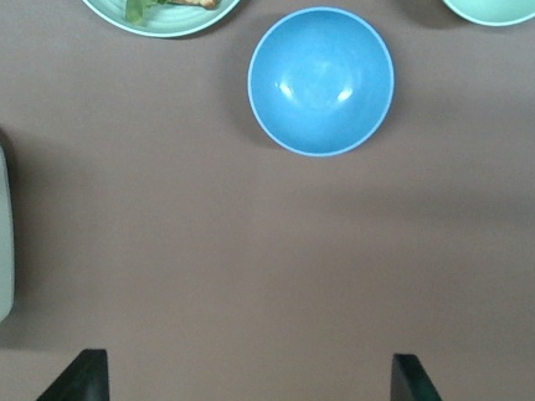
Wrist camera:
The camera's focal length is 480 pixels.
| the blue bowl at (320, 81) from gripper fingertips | 0.372 meters |
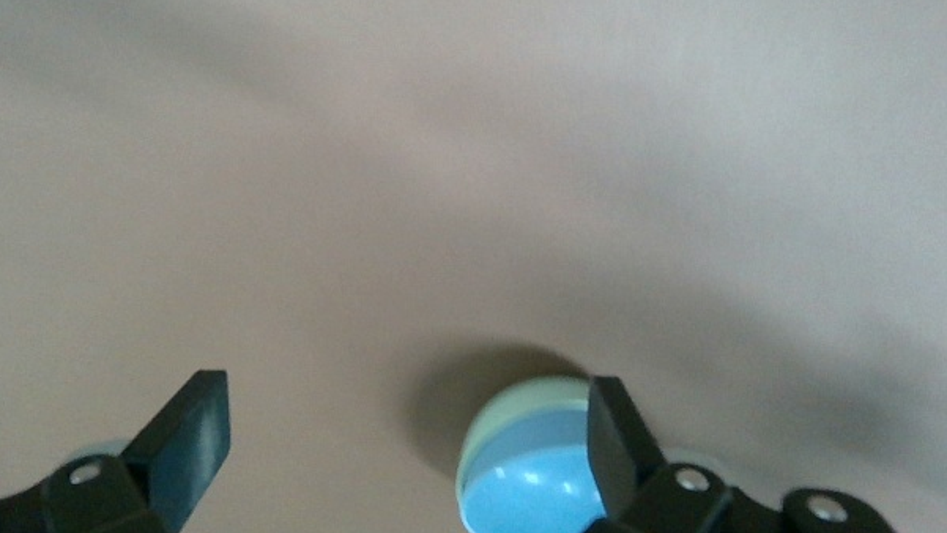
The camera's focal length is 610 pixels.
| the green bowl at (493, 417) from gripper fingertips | 0.251 meters |
